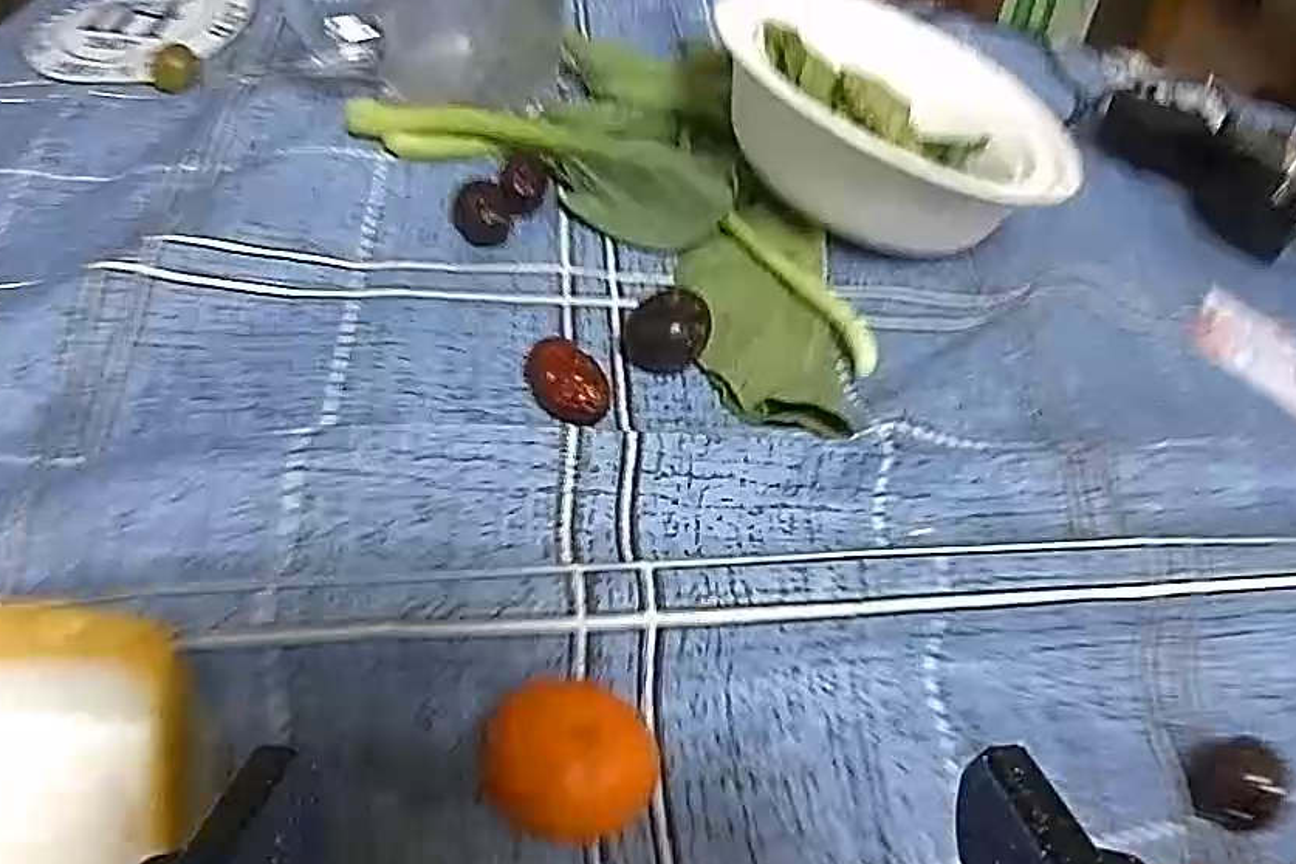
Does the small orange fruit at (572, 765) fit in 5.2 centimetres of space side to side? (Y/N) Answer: Y.
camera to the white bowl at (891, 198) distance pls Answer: 30.5 centimetres.
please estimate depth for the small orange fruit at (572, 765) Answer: 18.2 centimetres.
